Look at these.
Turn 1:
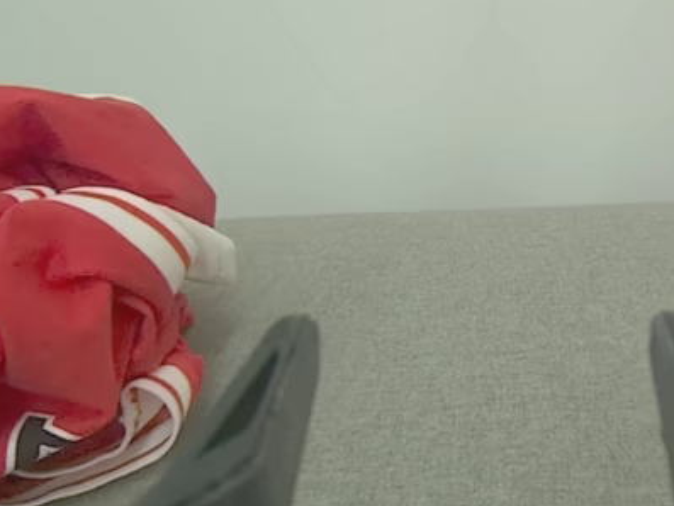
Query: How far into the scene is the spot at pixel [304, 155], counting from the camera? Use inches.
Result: 26.7
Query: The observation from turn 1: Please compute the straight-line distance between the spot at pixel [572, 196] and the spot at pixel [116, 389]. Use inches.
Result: 18.2
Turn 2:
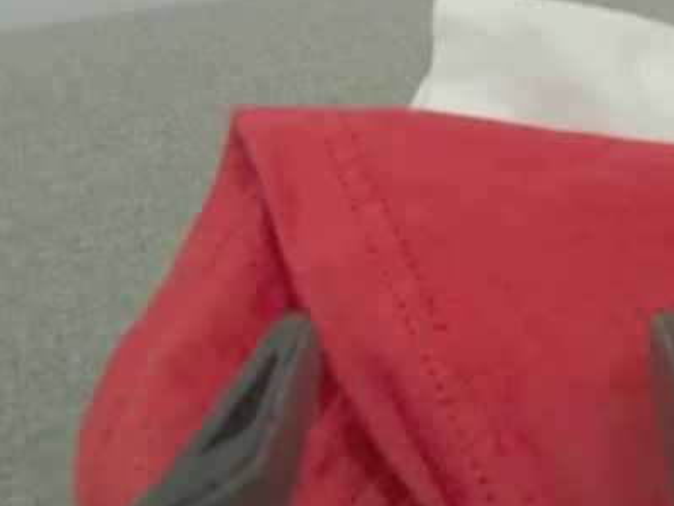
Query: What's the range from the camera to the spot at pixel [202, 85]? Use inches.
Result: 10.9
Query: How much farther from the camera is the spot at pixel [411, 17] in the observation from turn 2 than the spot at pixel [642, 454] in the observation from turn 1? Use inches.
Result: 2.3
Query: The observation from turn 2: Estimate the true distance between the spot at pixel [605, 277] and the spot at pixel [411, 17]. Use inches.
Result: 8.8
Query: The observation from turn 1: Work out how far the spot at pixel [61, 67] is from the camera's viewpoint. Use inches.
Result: 26.9
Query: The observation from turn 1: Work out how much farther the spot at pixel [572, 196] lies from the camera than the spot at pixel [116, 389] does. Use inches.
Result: 14.6
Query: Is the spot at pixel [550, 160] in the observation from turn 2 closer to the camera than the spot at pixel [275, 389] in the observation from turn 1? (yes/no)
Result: no
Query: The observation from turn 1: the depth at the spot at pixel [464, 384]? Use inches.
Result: 12.5
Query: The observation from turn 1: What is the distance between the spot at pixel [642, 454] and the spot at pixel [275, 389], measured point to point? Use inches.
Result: 8.2
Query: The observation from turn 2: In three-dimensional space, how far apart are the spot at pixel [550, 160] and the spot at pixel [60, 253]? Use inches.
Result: 4.8
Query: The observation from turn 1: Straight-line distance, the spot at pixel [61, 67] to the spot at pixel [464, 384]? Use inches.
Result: 19.2
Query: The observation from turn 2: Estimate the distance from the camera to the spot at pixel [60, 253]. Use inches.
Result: 8.2
